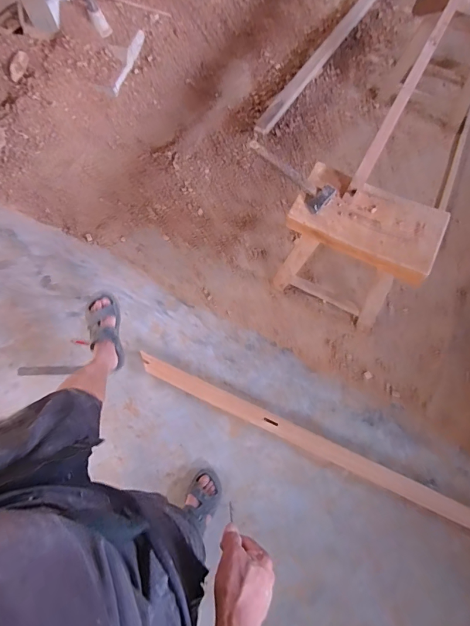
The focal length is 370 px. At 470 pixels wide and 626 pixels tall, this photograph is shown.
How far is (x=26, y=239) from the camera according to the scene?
5.288ft

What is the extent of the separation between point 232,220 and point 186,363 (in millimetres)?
695

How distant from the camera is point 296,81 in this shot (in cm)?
184.5

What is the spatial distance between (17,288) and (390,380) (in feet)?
5.152

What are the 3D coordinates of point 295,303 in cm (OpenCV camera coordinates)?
(25.7, -4.6, 157.2)

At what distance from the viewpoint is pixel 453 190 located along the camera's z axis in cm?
172.0

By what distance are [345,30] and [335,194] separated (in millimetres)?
1596

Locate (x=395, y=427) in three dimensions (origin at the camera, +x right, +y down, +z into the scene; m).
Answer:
(0.569, 0.404, 1.332)

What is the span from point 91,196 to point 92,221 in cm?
14.1

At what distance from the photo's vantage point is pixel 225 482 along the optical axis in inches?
51.35

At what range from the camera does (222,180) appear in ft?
5.705

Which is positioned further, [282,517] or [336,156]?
[336,156]

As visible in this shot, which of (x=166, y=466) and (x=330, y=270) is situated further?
(x=330, y=270)

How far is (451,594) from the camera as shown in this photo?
1.209 m

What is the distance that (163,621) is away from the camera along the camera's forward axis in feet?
1.426

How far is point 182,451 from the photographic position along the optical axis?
1.346m

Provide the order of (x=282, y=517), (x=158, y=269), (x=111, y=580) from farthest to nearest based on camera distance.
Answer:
(x=158, y=269)
(x=282, y=517)
(x=111, y=580)

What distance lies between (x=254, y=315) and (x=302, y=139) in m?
0.964

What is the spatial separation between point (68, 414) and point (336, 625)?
1.130 metres

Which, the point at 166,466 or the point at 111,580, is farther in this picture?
the point at 166,466

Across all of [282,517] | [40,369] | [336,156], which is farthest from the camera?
[336,156]

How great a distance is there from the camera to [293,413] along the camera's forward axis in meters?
1.364

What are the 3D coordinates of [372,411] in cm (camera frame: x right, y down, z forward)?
(50.4, 36.0, 137.5)
